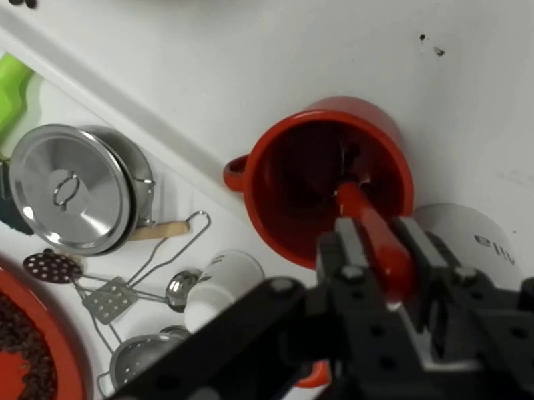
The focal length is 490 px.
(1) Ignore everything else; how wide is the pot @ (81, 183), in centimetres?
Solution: 9.8 cm
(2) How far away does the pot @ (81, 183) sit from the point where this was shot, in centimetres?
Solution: 33.0 cm
